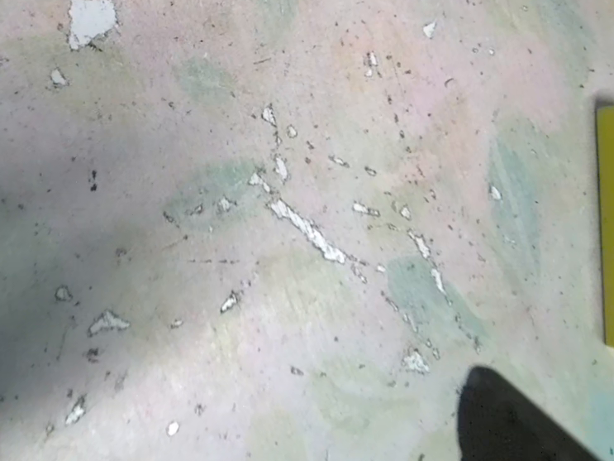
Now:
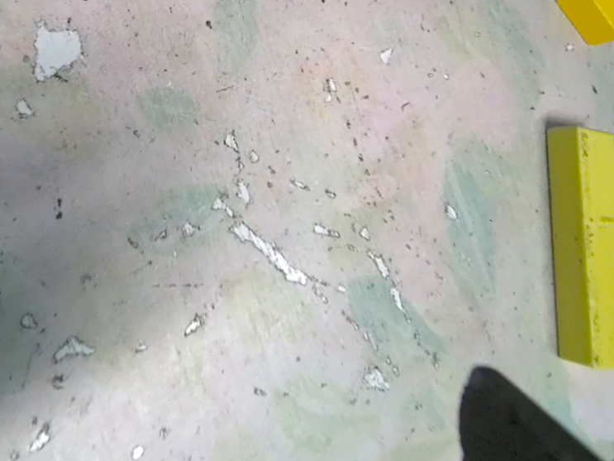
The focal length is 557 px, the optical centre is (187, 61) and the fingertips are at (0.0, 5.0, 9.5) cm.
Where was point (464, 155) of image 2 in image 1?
[509, 133]
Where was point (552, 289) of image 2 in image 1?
[599, 274]
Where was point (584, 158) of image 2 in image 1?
out of view
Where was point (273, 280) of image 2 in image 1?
[311, 258]
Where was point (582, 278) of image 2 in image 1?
out of view
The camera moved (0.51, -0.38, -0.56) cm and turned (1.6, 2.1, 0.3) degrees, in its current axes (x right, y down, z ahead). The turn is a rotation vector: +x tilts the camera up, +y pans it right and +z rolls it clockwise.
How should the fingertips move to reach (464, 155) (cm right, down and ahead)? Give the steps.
Same point in image 1: (509, 133)
Lens distortion: small
Corrected for the turn = (509, 133) rotated by (-1.6, -2.1, -0.3) degrees = (484, 146)
Shift in x = 484 - 464 = 20 px
Pixels from centre = 484 - 187 = 297 px
Depth = (focal length * move right - pixels from centre * move ahead) / shift = (557 * 0.51 - 297 * (-0.56)) / 20 = (284.07 - (-166.32)) / 20 = 450.39 / 20 = 22.5 cm
Right of the camera ≈ 11.2 cm
Down from the camera ≈ 3.5 cm
Offset = (right, down, depth) - fingertips = (11.2, 3.5, 22.5) - (0.0, 5.0, 9.5) = (11.2, -1.5, 13.0) cm
If I closed now, would that point be between the fingertips? no
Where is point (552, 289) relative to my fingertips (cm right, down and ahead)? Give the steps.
Same point in image 1: (599, 274)
Lens distortion: small
Corrected for the turn = (599, 274) rotated by (-1.6, -2.1, -0.3) degrees = (574, 284)
Shift in x = 574 - 552 = 22 px
Pixels from centre = 574 - 187 = 387 px
Depth = (focal length * move right - pixels from centre * move ahead) / shift = (557 * 0.51 - 387 * (-0.56)) / 22 = (284.07 - (-216.72)) / 22 = 500.79 / 22 = 22.8 cm
Right of the camera ≈ 15.0 cm
Down from the camera ≈ 8.7 cm
Offset = (right, down, depth) - fingertips = (15.0, 8.7, 22.8) - (0.0, 5.0, 9.5) = (15.0, 3.7, 13.3) cm
If I closed now, would that point be between the fingertips? no
